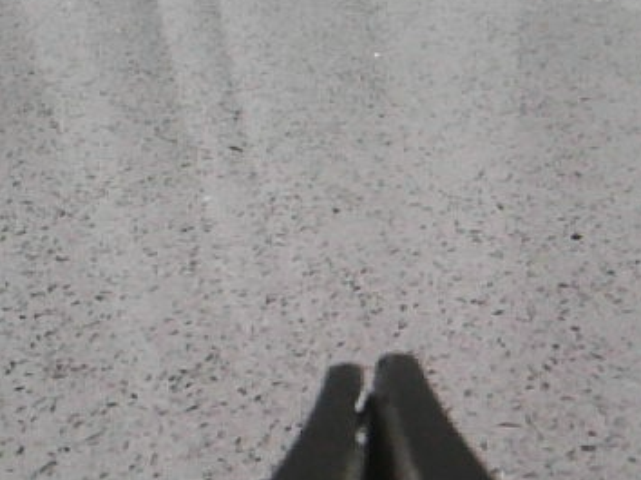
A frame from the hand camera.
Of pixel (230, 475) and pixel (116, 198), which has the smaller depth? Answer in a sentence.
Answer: Pixel (230, 475) is the nearer one.
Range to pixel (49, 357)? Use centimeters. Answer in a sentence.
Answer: It's roughly 23.5 cm from the lens.
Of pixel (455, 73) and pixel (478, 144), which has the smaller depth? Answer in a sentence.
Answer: The closer one is pixel (478, 144).
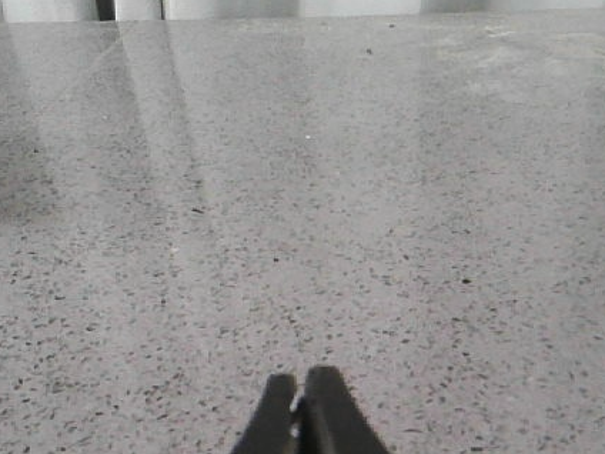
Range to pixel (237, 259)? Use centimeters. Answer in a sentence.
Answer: It's roughly 28.4 cm from the lens.
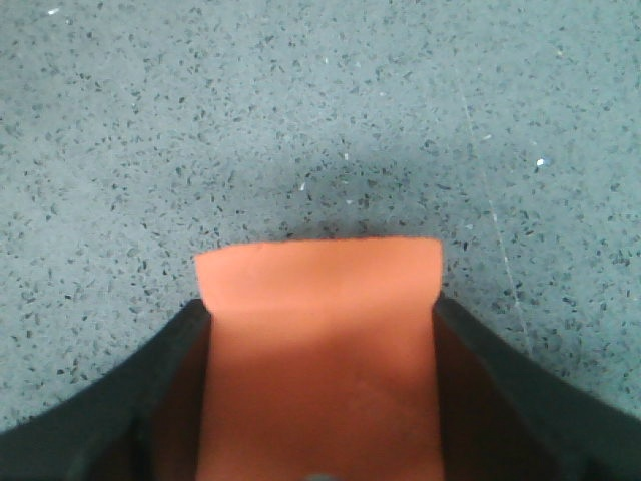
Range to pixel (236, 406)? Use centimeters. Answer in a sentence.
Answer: It's roughly 10.5 cm from the lens.
